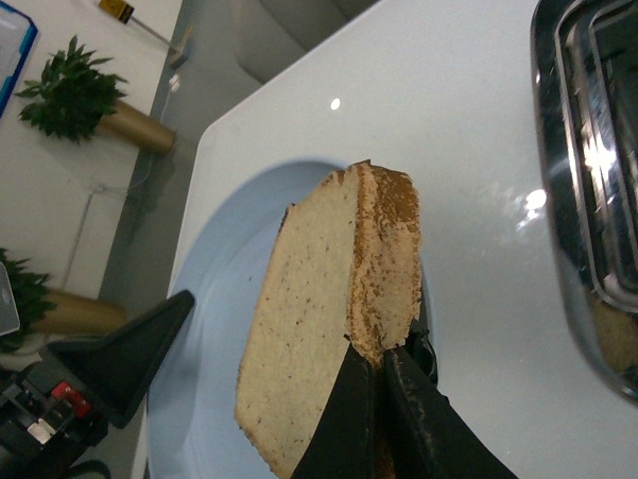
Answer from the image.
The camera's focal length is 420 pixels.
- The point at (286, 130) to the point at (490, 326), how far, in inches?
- about 20.3 in
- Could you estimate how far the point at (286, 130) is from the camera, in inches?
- about 30.2 in
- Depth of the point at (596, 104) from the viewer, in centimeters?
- about 20.7 cm
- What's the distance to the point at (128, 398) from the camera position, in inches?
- about 9.6 in
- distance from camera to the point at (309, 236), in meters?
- about 0.157 m
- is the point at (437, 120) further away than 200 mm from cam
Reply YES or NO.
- YES
